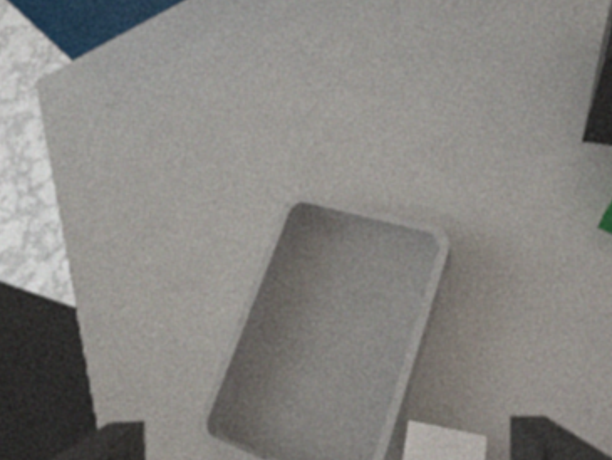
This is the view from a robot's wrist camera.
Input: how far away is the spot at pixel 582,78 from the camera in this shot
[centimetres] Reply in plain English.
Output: The spot at pixel 582,78 sits 41.1 centimeters from the camera.
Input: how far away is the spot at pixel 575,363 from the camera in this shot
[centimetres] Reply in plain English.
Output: The spot at pixel 575,363 sits 34.3 centimeters from the camera.
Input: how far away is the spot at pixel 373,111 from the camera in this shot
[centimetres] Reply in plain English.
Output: The spot at pixel 373,111 sits 45.7 centimeters from the camera.
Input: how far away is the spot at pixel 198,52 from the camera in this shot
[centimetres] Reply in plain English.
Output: The spot at pixel 198,52 sits 54.0 centimeters from the camera.
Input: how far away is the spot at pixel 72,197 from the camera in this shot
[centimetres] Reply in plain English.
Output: The spot at pixel 72,197 sits 52.1 centimeters from the camera.
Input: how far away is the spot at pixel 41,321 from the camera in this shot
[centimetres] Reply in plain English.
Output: The spot at pixel 41,321 sits 94.3 centimeters from the camera.
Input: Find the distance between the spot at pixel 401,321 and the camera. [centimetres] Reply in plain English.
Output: Looking through the camera, the spot at pixel 401,321 is about 38.4 centimeters away.
